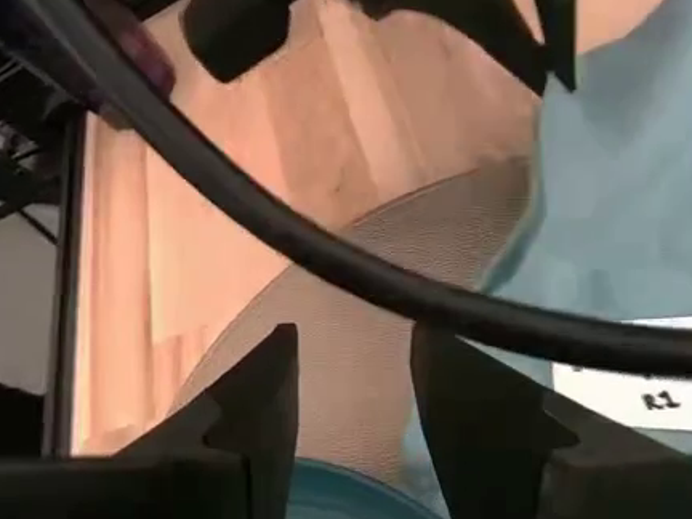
> How far is the spot at pixel (x=362, y=225) from where the picture was taken in millimetres?
243 mm or so.
> whats closer to the camera the spot at pixel (x=466, y=350) or the spot at pixel (x=486, y=40)
the spot at pixel (x=466, y=350)
> In this picture, how far from the camera is the spot at pixel (x=604, y=5) in millimetres?
The depth is 245 mm.
> Give me the range from the camera to the spot at pixel (x=558, y=380). (in millimetres)
Its depth is about 187 mm.
